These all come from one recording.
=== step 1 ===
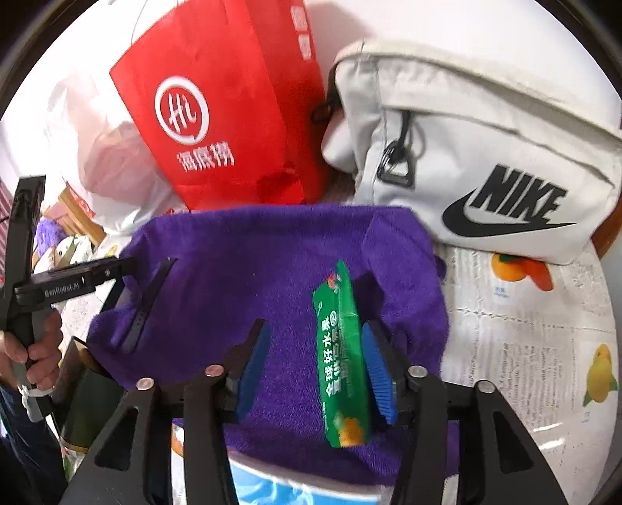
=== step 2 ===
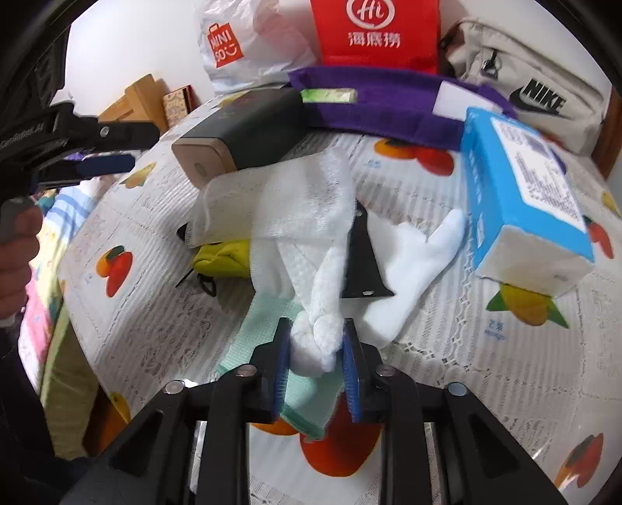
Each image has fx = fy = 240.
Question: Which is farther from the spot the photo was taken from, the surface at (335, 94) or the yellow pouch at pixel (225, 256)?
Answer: the surface at (335, 94)

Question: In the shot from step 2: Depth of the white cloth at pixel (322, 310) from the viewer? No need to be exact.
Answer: 12 cm

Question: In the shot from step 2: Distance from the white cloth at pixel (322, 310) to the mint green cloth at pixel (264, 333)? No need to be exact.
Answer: 4 cm

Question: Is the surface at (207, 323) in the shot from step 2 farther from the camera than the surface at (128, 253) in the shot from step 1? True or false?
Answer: false

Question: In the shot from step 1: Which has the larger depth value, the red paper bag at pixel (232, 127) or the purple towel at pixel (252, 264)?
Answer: the purple towel

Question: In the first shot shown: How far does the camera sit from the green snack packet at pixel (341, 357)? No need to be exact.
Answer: 13 cm

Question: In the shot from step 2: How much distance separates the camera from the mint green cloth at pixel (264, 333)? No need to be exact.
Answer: 13 cm

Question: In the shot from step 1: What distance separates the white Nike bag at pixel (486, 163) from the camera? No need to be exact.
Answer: 13 cm

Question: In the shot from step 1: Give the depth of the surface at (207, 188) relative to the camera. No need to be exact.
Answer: 28 cm

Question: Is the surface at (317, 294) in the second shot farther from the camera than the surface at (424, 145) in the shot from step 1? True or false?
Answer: false

